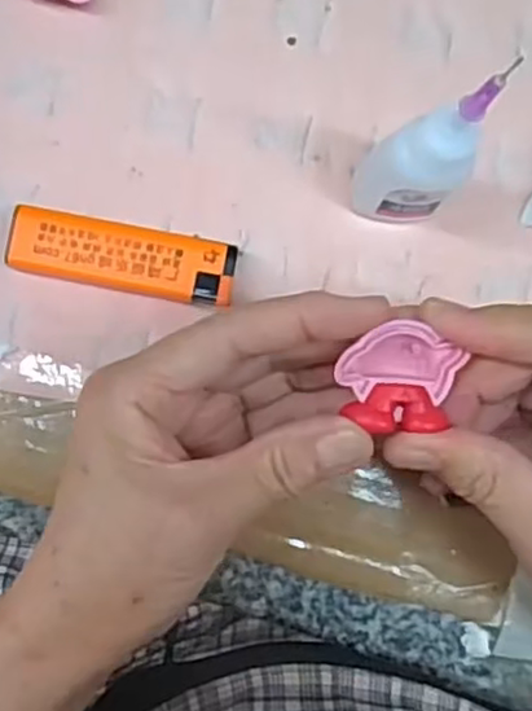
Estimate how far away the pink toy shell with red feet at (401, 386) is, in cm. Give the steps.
Edges: (337, 360), (470, 359)
Physical span ≈ 3.9 cm
Apparent span = sqrt((470 - 337)^2 + (360 - 359)^2) = 133 px
Focal length ≈ 810 px
Depth = focal length * physical span / apparent span = 810 * 3.9 / 133 = 23.8 cm
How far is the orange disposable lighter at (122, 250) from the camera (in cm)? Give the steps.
Edges: (7, 237), (234, 280)
Physical span ≈ 8.2 cm
Apparent span = sqrt((234 - 7)^2 + (280 - 237)^2) = 231 px
Depth = focal length * physical span / apparent span = 810 * 8.2 / 231 = 28.8 cm
